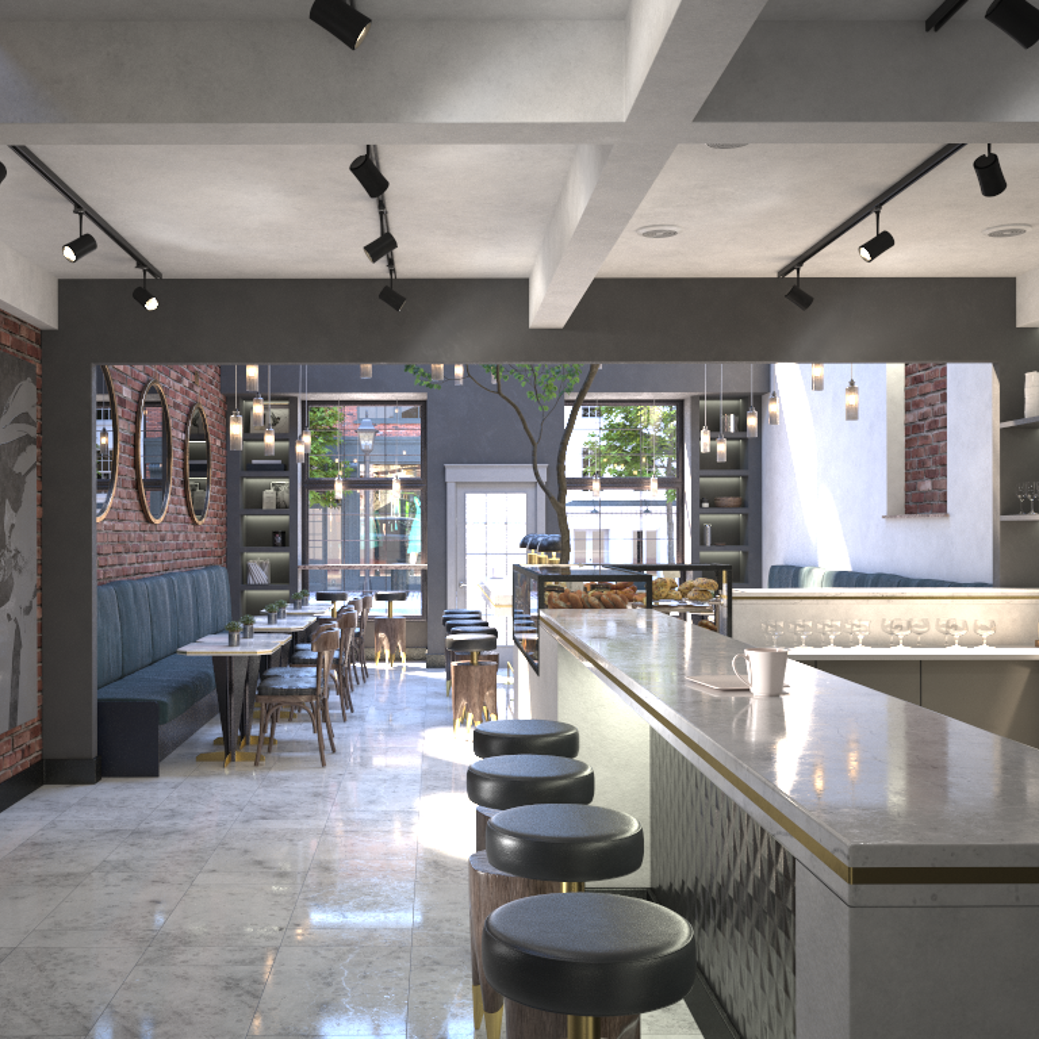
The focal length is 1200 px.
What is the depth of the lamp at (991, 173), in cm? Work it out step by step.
Edge pixels: (987, 143), (1003, 191)
True size ≈ 18.4 cm
Size in the image = √((1003 − 987)² + (191 − 143)²) = 51 px
Depth = focal length × true size / size in the image = 1200 × 18.4 / 51 = 432.9 cm
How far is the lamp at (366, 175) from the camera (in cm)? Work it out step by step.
Edge pixels: (358, 156), (379, 197)
True size ≈ 16.7 cm
Size in the image = √((379 − 358)² + (197 − 156)²) = 46 px
Depth = focal length × true size / size in the image = 1200 × 16.7 / 46 = 435.7 cm
